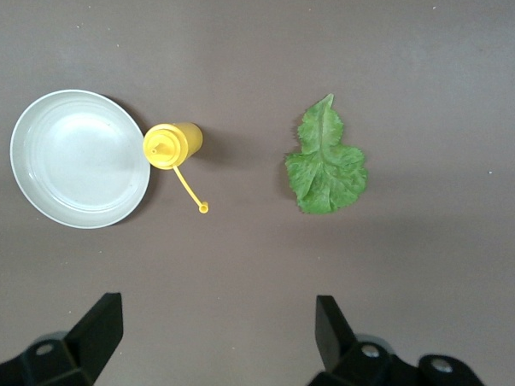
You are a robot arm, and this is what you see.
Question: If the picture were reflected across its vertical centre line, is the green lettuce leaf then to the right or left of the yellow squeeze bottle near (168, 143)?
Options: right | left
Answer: left

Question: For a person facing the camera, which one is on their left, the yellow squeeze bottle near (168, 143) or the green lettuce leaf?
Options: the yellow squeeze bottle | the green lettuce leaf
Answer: the green lettuce leaf

